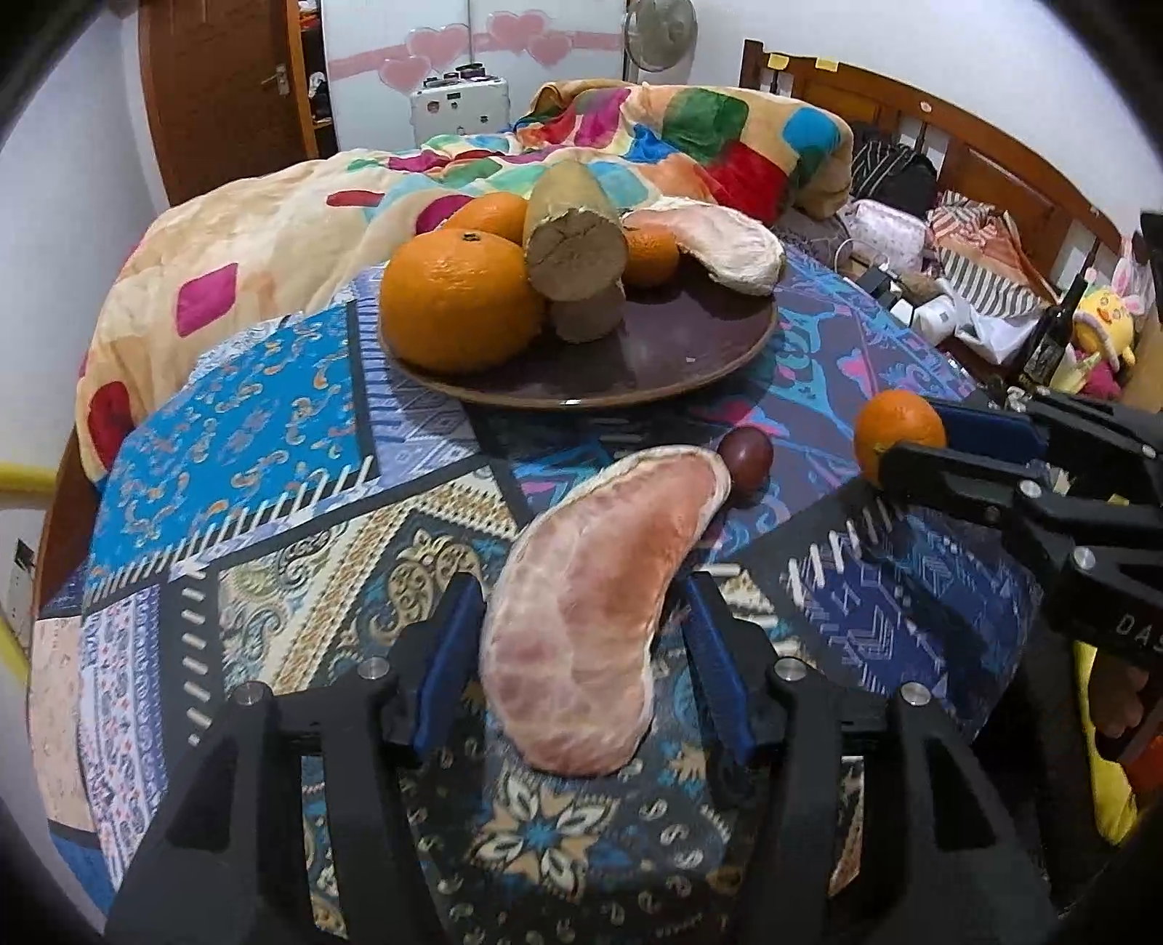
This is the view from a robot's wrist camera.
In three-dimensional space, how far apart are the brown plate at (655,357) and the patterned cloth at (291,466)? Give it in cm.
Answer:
It's about 16.1 centimeters.
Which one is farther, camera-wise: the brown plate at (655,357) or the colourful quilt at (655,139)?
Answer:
I think the colourful quilt.
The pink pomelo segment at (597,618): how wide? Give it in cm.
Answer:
4.1 centimeters or so.
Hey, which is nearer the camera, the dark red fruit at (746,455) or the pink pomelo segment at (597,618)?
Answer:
Should be the pink pomelo segment.
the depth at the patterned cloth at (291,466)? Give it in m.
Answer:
Maybe 0.159 meters.
